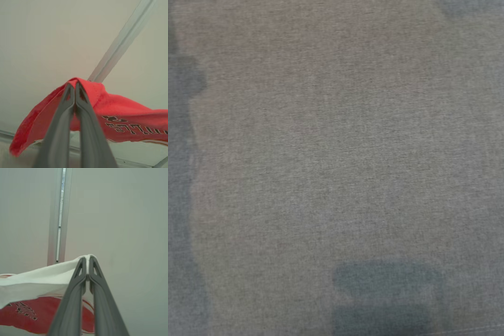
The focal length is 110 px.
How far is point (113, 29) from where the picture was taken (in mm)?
363

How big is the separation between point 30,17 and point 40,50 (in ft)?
0.30

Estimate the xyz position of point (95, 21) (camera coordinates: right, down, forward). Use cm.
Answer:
(3.3, -18.0, 32.9)

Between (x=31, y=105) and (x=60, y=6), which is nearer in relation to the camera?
(x=60, y=6)

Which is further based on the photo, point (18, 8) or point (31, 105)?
point (31, 105)

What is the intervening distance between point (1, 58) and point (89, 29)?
27.4 centimetres

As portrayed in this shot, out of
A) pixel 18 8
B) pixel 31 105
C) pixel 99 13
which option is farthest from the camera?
pixel 31 105

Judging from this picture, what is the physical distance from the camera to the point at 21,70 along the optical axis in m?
0.35

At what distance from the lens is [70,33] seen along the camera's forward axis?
0.33m

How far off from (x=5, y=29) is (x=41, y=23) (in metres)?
0.10

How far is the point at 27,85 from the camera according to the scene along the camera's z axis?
378mm

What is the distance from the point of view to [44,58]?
351mm

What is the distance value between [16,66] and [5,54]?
46mm

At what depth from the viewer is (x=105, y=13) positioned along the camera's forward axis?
325 millimetres

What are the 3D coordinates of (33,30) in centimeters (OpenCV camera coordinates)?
(-13.8, -14.9, 29.8)

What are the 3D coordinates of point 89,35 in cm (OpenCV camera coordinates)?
(1.7, -14.9, 35.2)

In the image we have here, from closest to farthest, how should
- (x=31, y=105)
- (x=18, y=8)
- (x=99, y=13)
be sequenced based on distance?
(x=18, y=8) < (x=99, y=13) < (x=31, y=105)

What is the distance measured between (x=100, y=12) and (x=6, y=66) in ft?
1.04

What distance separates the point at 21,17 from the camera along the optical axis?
10.71 inches

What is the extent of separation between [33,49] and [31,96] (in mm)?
176

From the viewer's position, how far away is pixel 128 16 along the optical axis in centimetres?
35.2

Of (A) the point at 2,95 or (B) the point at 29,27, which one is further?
(A) the point at 2,95

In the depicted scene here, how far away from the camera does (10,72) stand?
0.34 m
